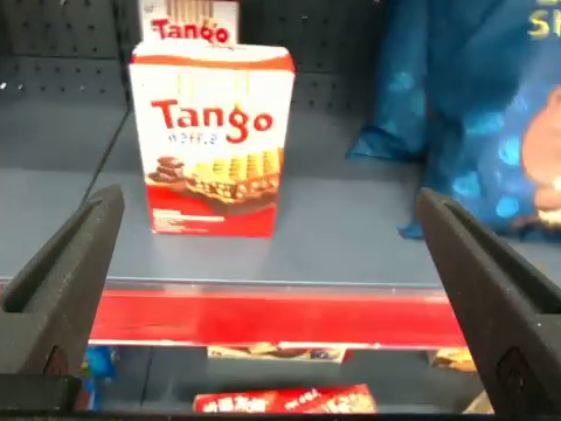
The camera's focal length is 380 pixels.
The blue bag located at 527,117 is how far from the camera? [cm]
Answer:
30.9 centimeters
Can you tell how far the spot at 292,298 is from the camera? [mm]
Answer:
287 millimeters
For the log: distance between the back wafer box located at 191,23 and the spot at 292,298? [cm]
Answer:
31.1 centimeters
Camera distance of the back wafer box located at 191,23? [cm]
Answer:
40.4 centimeters
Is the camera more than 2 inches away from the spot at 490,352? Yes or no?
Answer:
yes
